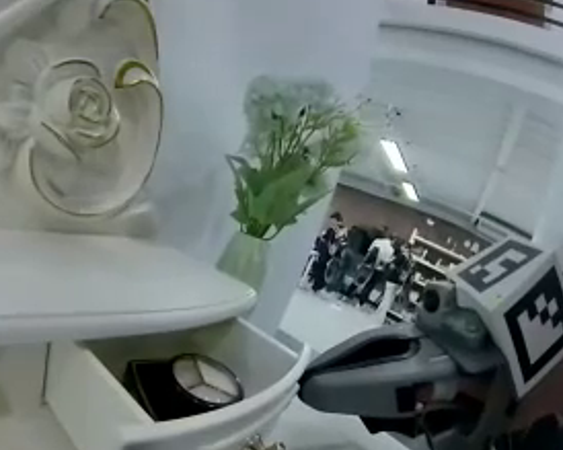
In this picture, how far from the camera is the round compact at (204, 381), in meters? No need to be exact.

0.16 m

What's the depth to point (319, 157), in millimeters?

330 mm

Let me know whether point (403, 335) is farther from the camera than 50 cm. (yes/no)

No

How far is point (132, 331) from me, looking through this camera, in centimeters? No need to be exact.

13 cm

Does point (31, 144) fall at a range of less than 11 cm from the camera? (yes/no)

No

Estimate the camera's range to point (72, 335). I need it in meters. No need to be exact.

0.10 m

